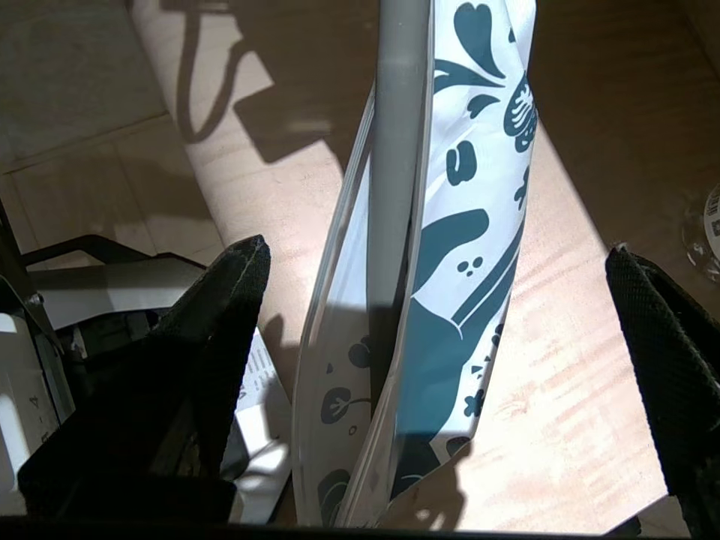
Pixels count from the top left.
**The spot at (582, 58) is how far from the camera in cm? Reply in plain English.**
It's roughly 32.0 cm from the lens.

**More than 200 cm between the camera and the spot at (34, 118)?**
No.

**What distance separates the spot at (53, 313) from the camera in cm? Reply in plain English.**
Depth: 74.2 cm.

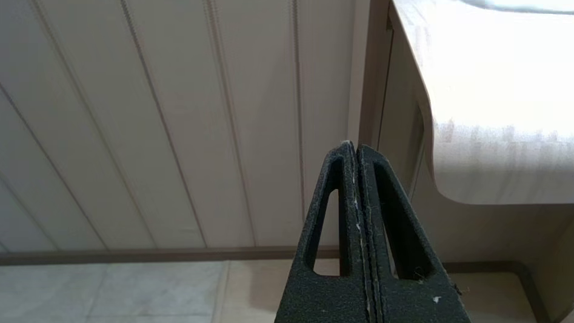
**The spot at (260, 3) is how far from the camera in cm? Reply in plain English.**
It's roughly 55.3 cm from the lens.

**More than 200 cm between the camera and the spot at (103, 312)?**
No.

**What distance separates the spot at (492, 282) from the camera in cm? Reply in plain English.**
Depth: 97.5 cm.

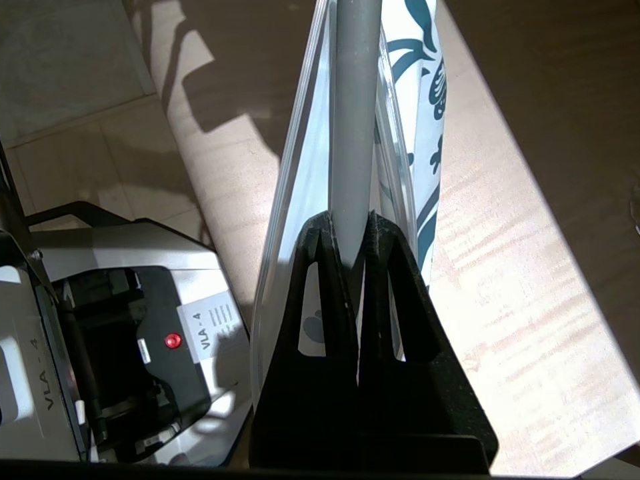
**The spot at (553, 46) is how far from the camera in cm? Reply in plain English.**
It's roughly 31.7 cm from the lens.

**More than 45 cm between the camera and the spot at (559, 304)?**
No.

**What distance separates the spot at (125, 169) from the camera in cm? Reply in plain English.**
Depth: 102.3 cm.

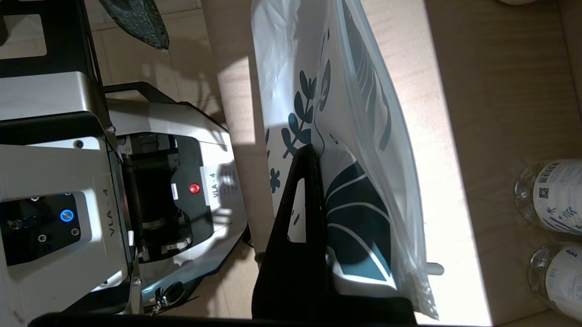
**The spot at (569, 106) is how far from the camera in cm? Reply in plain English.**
It's roughly 30.8 cm from the lens.

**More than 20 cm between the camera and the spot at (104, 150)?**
Yes.

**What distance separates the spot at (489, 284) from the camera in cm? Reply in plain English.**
Depth: 29.1 cm.

